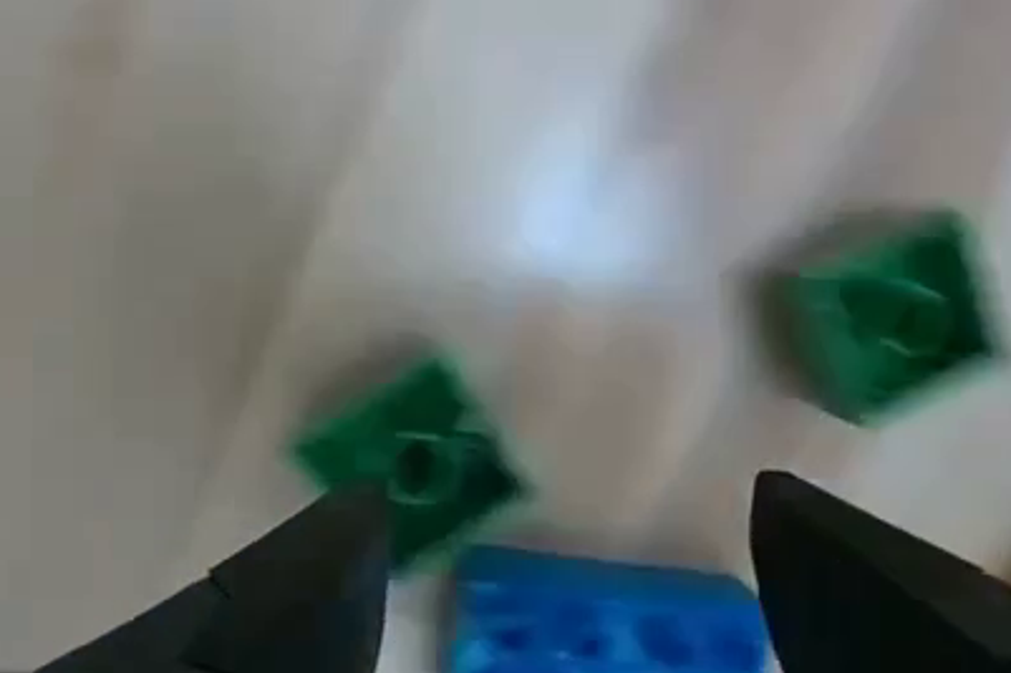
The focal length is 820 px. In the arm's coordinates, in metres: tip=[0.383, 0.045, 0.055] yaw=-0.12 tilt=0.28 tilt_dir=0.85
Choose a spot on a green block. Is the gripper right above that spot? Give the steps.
Green block: pixel (414, 460)
Where the gripper would land: (510, 446)
Offset right in the picture ≈ -0.017 m
Offset up in the picture ≈ -0.002 m
Picture right, in the arm's axes = (cos(yaw), sin(yaw)) = (cos(-0.12), sin(-0.12)) = (0.993, -0.120)
Picture up, in the arm's axes = (-sin(yaw), cos(yaw)) = (0.120, 0.993)
Move = offset right × picture right + offset up × picture up = -0.017 × (0.993, -0.120) + (-0.002) × (0.120, 0.993) = (-0.017, 0.000) m
New position = tip + move = (0.383, 0.045) + (-0.017, 0.000) = (0.366, 0.045) m
Length of the move = √((-0.017)² + 0.000²) = 0.017 m
Lined up (within 0.02 m)? 0.017 < 0.02, so yes
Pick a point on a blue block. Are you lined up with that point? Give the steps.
Blue block: pixel (603, 646)
Where the gripper would land: (510, 446)
Offset right in the picture ≈ 0.019 m
Offset up in the picture ≈ -0.039 m
Picture right, in the arm's axes = (cos(yaw), sin(yaw)) = (cos(-0.12), sin(-0.12)) = (0.993, -0.120)
Picture up, in the arm's axes = (-sin(yaw), cos(yaw)) = (0.120, 0.993)
Move = offset right × picture right + offset up × picture up = 0.019 × (0.993, -0.120) + (-0.039) × (0.120, 0.993) = (0.014, -0.041) m
New position = tip + move = (0.383, 0.045) + (0.014, -0.041) = (0.397, 0.004) m
Length of the move = √(0.014² + (-0.041)²) = 0.043 m
Lined up (within 0.02 m)? 0.043 ≥ 0.02, so no
